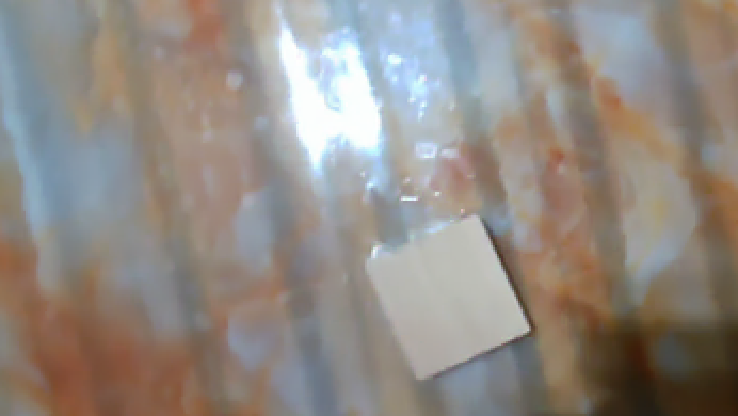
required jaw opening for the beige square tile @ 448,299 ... 4.7 centimetres
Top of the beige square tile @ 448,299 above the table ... 4.9 centimetres
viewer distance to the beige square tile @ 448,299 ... 36.7 centimetres
